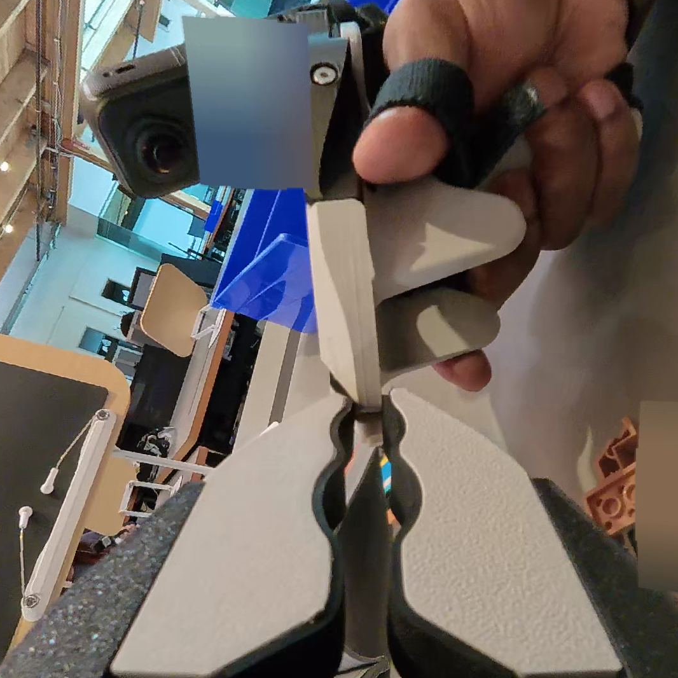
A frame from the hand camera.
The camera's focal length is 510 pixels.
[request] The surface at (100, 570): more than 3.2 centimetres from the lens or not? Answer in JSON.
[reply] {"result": true}
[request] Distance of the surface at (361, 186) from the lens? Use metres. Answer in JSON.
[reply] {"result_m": 0.15}
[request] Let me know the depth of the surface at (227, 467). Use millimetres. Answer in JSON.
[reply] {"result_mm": 97}
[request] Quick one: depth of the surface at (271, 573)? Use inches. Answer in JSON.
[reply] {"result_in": 3}
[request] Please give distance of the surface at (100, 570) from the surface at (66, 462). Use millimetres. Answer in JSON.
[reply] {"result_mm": 521}
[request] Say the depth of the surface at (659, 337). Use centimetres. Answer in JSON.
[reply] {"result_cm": 17}
